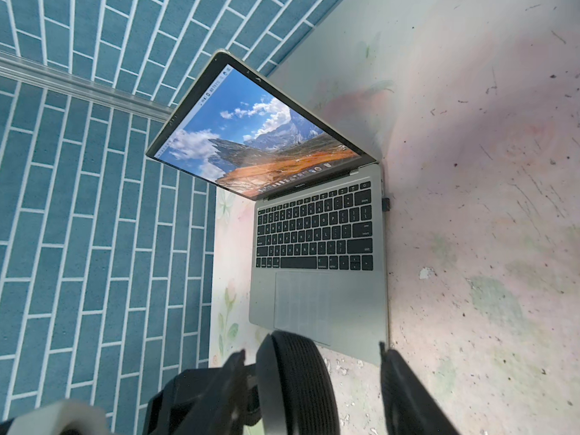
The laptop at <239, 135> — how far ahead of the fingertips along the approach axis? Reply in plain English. Moving straight along its axis, the tool tip reaches the level of the laptop at <239, 135> after 0.273m.
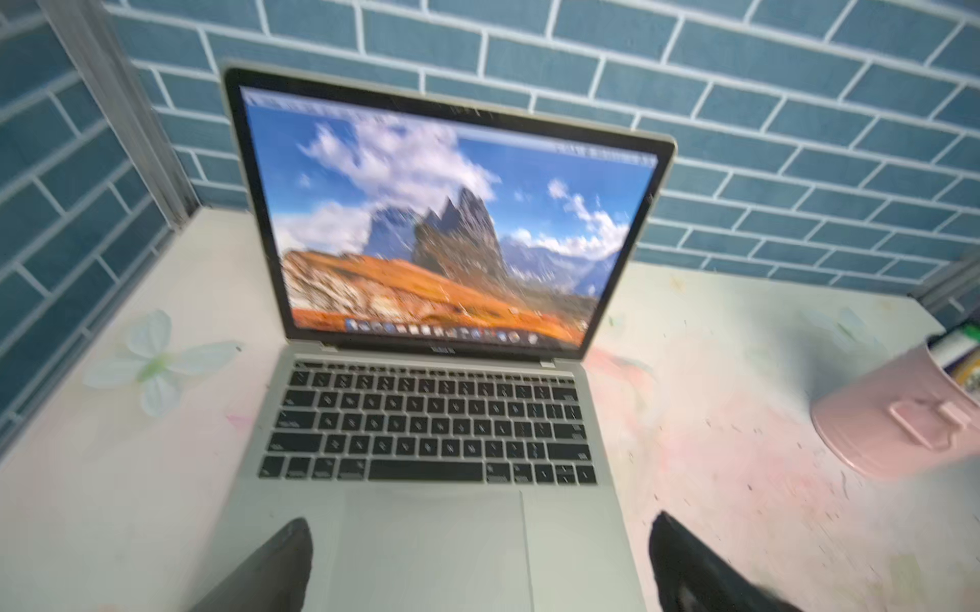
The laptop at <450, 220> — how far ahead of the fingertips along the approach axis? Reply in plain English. Moving straight along its axis, the tool tip reaches the level of the laptop at <450, 220> after 0.214m.
